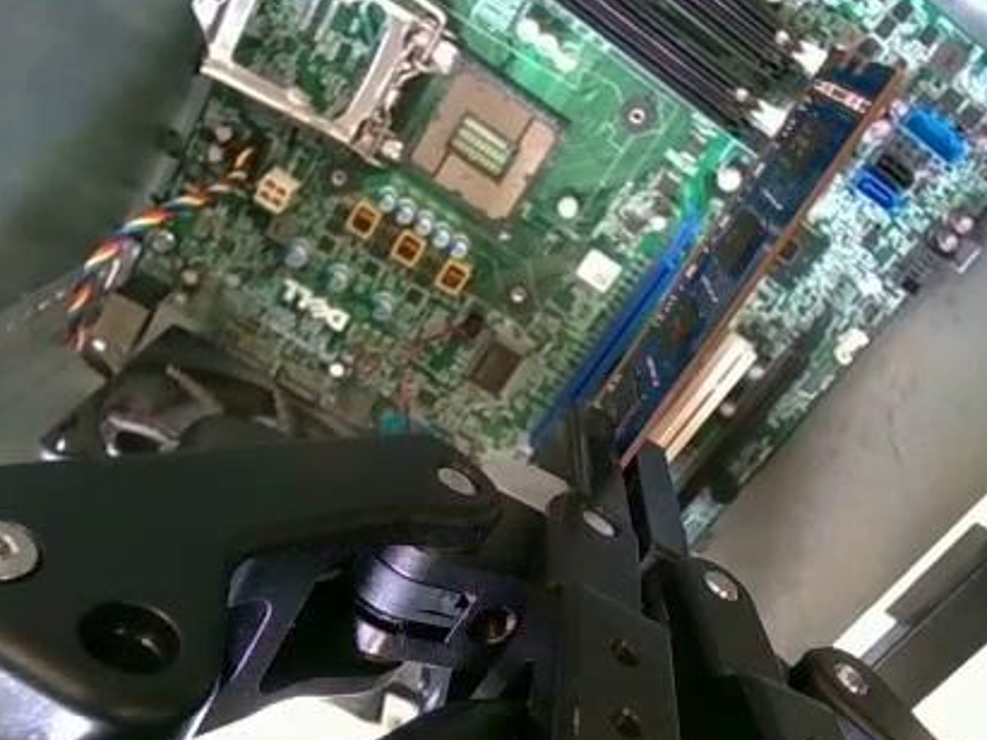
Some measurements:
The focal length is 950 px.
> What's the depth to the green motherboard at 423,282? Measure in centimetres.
That's 35.1 centimetres.
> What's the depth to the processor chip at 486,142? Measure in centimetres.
That's 32.7 centimetres.
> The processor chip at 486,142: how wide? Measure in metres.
I'd say 0.039 metres.
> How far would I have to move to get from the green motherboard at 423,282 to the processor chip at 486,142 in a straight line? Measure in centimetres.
I'd say 5.5 centimetres.
